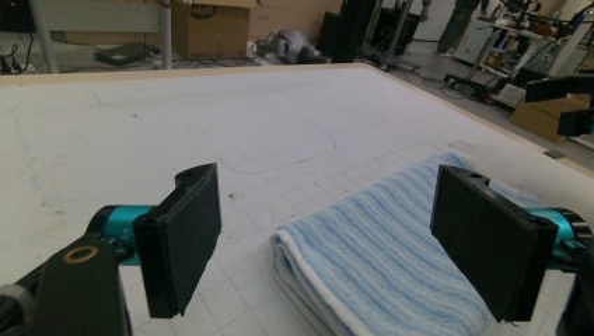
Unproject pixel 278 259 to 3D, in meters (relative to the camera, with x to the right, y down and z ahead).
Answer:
(-0.013, 0.061, 0.202)

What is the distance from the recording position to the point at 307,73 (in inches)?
21.72

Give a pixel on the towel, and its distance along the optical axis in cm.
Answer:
[392,258], 22.4 cm

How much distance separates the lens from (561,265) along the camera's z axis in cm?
6.6

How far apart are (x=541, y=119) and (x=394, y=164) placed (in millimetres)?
2739

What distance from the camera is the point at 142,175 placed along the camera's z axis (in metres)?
0.25

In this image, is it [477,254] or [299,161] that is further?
[299,161]

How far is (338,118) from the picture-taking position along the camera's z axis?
420 mm

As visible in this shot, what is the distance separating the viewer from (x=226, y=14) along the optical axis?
210.5 cm

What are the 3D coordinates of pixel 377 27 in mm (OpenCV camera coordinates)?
(885, -1552, 3331)

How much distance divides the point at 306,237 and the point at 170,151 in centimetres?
15.2

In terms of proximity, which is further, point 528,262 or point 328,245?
point 328,245

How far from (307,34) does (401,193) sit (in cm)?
279.4

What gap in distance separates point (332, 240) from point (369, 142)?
18.9cm

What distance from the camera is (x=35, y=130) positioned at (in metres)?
0.26

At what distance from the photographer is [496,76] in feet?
10.39

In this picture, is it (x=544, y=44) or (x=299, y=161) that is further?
(x=544, y=44)

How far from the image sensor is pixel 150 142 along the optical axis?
285 millimetres
